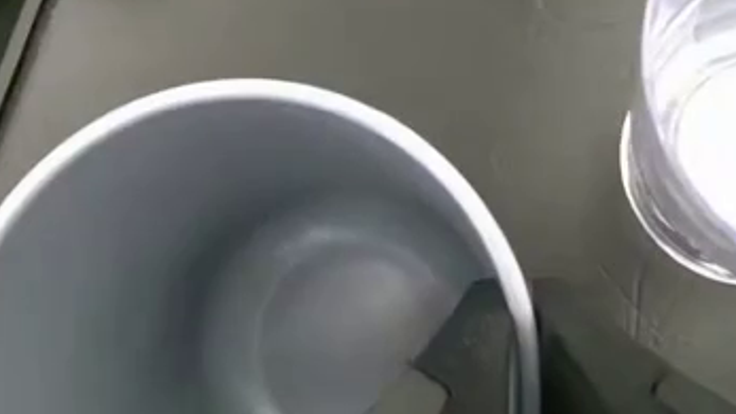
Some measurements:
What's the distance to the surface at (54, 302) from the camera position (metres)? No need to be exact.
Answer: Roughly 0.12 metres.
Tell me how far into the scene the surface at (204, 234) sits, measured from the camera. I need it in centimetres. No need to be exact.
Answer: That's 15 centimetres.
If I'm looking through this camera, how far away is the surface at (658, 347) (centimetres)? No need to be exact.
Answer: Around 17 centimetres.
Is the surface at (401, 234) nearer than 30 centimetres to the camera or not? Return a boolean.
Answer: true
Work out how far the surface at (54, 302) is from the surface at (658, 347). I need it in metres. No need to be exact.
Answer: Roughly 0.13 metres.
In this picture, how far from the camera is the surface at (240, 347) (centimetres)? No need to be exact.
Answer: 17 centimetres from the camera.
